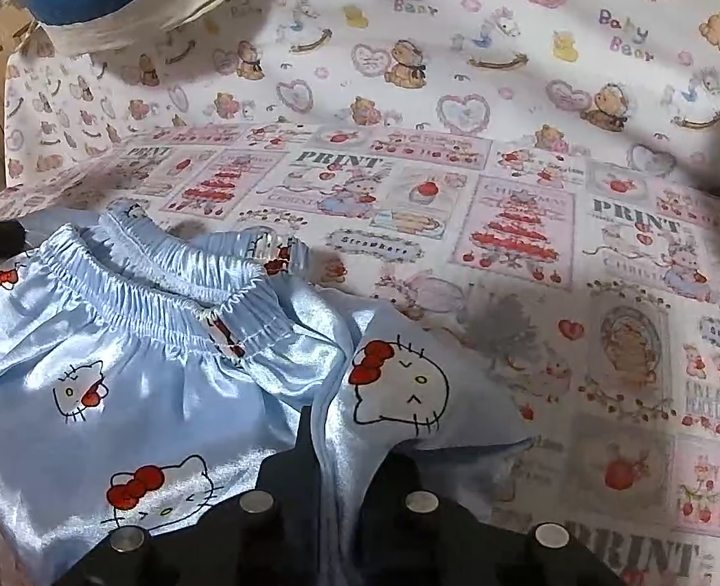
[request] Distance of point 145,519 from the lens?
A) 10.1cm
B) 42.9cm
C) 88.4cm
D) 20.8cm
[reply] A
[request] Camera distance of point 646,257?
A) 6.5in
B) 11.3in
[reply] A
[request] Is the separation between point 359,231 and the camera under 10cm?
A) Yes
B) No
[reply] B
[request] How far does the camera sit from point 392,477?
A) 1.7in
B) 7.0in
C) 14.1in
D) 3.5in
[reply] D
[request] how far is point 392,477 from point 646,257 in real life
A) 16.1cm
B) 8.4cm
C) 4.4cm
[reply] A
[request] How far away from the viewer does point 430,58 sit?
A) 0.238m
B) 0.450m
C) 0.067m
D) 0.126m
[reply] A
